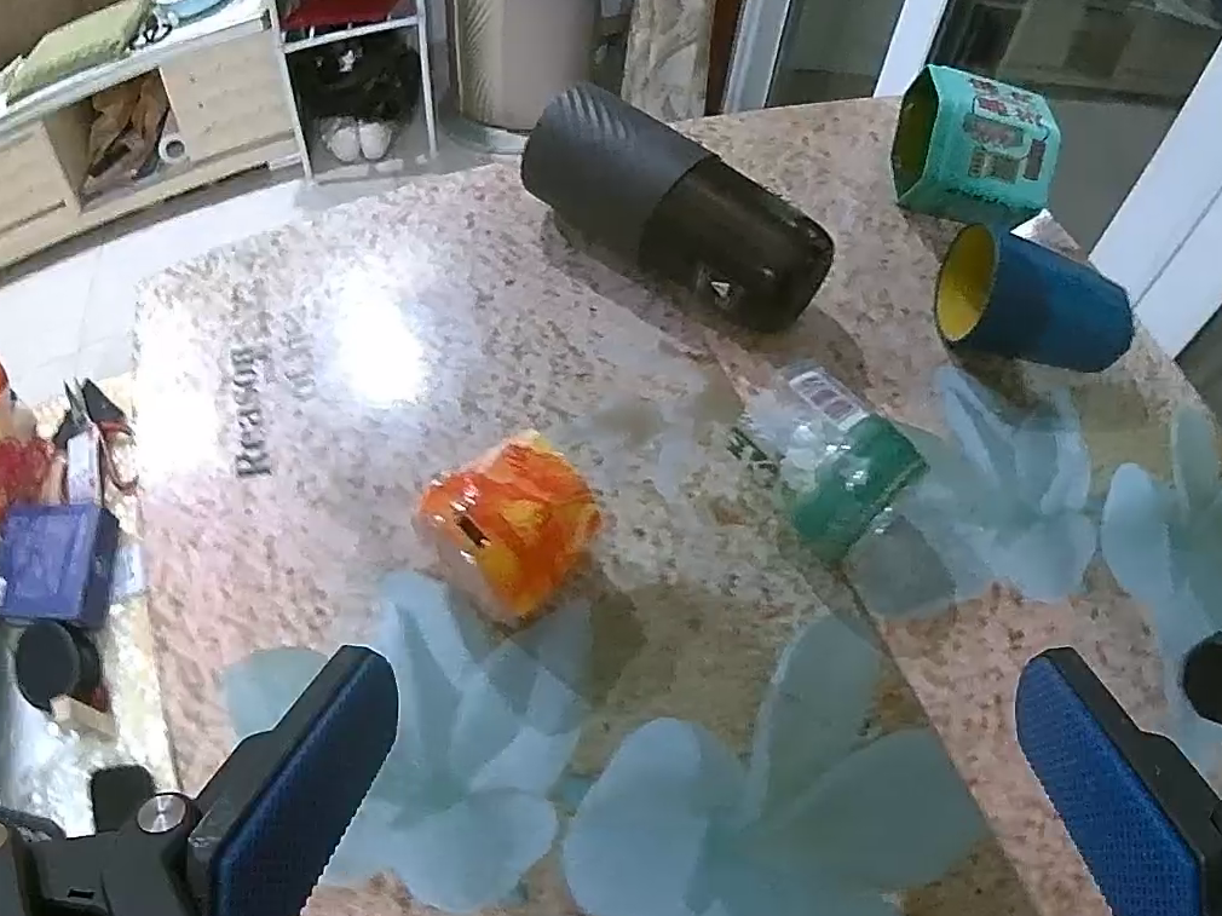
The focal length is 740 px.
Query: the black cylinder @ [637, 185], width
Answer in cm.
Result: 7.5 cm
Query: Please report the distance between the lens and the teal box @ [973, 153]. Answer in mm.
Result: 443 mm
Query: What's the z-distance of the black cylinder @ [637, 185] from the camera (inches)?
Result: 15.1 in
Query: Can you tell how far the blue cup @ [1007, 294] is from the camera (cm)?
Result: 39.3 cm
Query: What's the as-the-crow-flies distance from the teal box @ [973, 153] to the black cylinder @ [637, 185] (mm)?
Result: 226 mm
